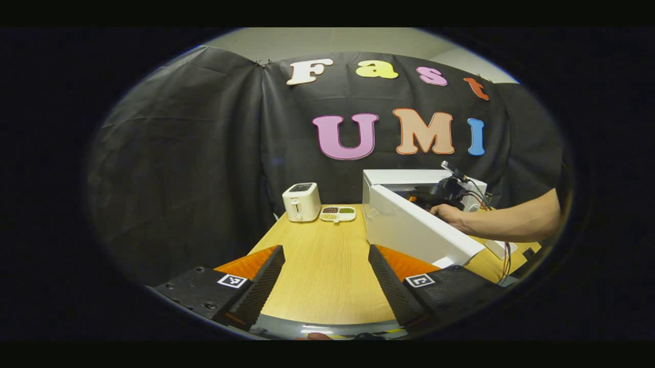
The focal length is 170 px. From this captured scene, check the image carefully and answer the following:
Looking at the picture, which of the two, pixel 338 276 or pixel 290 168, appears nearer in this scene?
pixel 338 276

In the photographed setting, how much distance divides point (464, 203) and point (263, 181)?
93.3 centimetres

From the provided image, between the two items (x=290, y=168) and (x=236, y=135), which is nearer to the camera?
(x=236, y=135)

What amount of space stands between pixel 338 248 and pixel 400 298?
465 millimetres

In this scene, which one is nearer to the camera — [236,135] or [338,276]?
[338,276]

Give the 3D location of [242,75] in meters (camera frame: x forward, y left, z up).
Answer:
(0.541, 0.426, 0.639)

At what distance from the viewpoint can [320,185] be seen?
2.804 feet

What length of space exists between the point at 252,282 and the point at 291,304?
0.311m

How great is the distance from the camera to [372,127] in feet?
2.341

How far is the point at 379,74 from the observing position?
60.0 centimetres

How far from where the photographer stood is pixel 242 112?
62.2 cm

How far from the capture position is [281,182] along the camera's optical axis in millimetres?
858

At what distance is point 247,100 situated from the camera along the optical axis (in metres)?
0.629

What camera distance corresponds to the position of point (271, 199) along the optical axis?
0.892m

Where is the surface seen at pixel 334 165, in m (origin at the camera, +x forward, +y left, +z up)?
(0.808, -0.037, 0.125)

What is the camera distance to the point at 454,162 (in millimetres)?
711

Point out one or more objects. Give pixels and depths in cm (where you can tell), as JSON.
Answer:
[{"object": "microwave oven", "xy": [404, 179]}, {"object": "small divided dish", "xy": [338, 213], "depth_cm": 74.7}, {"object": "desk", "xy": [327, 266], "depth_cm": 42.0}, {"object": "white toaster", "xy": [302, 202], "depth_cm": 65.0}]

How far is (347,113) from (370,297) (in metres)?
0.804
